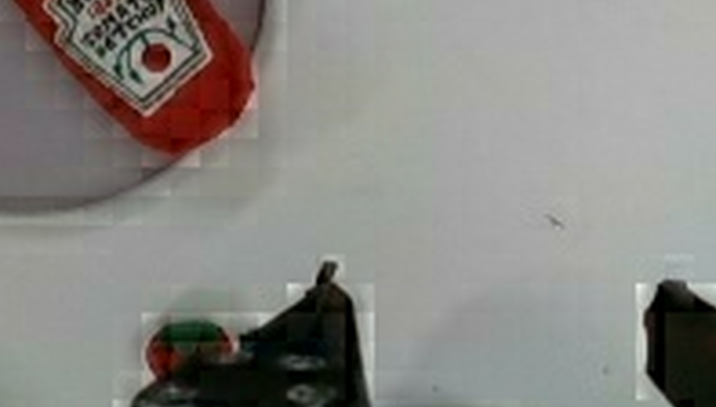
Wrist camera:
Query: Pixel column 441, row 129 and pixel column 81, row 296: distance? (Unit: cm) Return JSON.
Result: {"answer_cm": 19.0}
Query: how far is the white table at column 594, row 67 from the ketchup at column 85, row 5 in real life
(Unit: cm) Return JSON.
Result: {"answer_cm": 24.2}
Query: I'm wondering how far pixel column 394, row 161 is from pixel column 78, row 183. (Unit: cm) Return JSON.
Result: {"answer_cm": 15.2}
